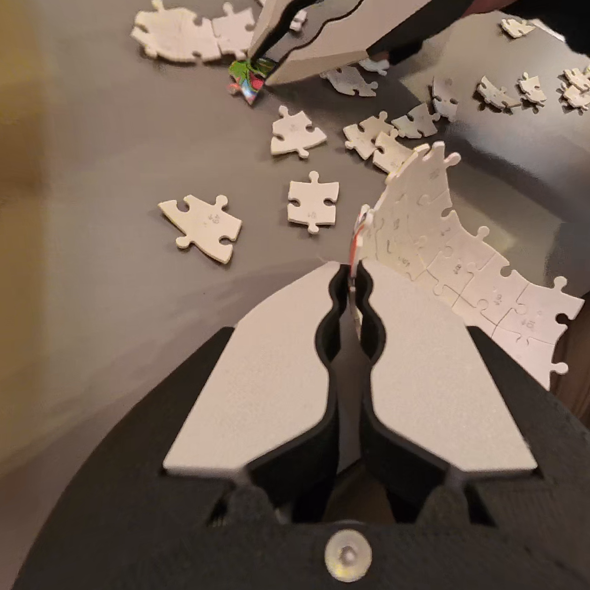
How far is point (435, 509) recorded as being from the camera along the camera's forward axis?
0.178 ft

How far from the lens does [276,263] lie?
0.624 ft

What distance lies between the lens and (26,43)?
0.687 ft

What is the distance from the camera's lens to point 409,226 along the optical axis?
0.539ft

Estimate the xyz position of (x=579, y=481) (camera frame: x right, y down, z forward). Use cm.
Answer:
(4.6, 3.0, 5.5)

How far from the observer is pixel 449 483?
0.059 meters

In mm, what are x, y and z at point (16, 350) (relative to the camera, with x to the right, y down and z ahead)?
(-98, 20, 154)

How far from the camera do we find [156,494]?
0.064 meters

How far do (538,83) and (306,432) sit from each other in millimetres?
405

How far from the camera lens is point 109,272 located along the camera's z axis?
172mm

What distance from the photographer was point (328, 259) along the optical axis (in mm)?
198

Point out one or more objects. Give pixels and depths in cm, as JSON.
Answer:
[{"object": "joined white strip", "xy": [188, 33], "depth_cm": 23.3}]

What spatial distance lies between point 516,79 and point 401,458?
0.381 metres
